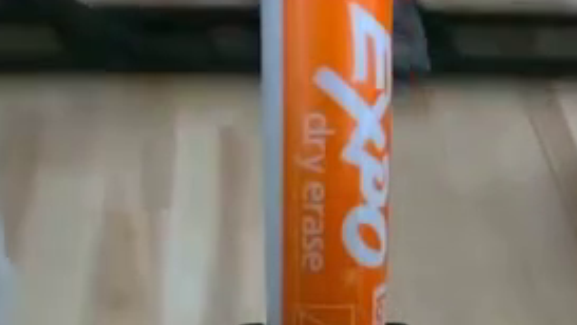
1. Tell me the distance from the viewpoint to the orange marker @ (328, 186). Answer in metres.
0.090 metres
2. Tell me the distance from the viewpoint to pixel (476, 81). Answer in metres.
0.506 metres
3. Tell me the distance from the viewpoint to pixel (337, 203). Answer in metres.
0.090 metres
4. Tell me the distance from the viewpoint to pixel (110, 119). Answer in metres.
0.467 metres
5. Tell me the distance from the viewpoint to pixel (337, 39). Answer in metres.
0.090 metres
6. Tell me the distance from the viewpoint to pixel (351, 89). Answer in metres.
0.090 metres
